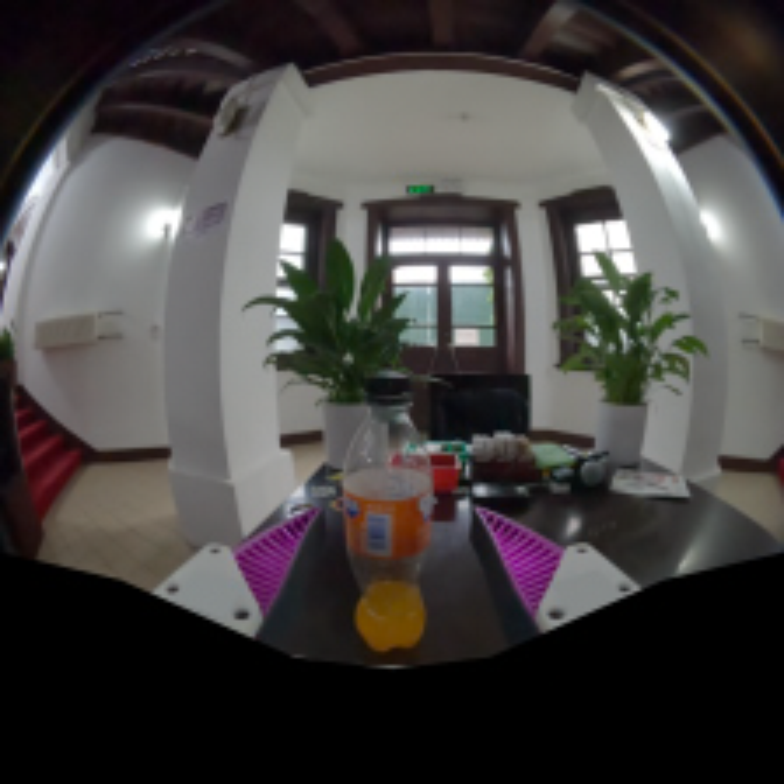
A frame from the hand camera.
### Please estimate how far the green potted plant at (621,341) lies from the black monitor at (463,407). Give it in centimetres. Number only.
64.4

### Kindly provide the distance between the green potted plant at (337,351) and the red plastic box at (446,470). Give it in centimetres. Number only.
33.3

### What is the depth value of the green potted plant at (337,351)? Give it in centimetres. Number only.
64.7

